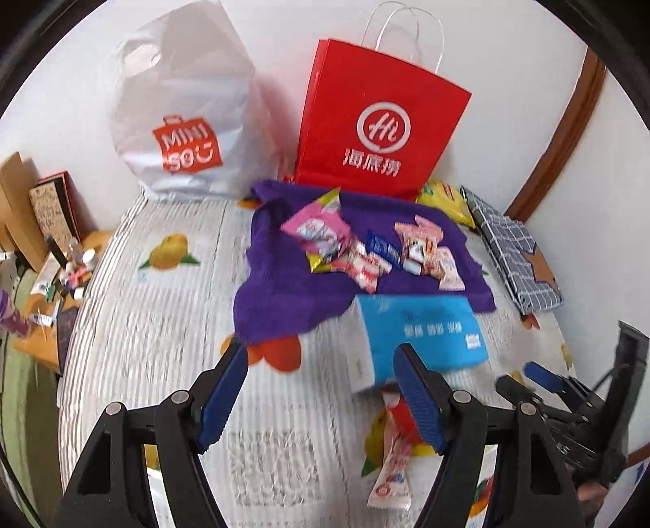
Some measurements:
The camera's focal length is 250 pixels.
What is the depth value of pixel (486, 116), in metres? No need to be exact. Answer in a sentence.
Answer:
Its depth is about 0.38 metres.
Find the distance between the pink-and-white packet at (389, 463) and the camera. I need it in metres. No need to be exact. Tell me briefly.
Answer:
Roughly 0.18 metres.
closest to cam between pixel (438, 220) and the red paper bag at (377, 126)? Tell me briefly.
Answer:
The red paper bag at (377, 126), it seems.
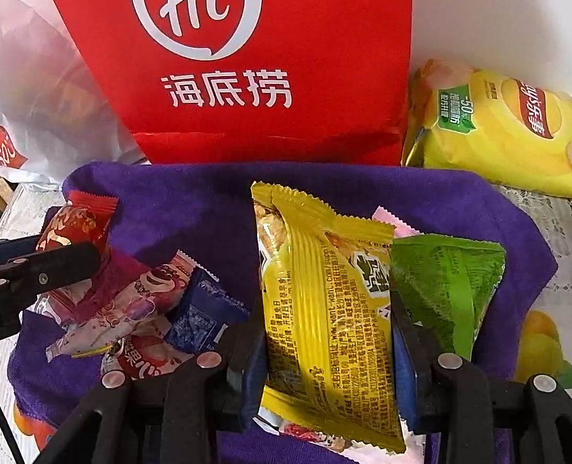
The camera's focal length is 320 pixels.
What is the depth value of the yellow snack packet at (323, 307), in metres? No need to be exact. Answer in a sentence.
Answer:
Its depth is about 0.09 metres.
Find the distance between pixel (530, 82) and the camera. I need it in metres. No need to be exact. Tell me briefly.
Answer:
Roughly 0.22 metres.
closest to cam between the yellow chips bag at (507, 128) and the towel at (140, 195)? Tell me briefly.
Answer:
The yellow chips bag, it seems.
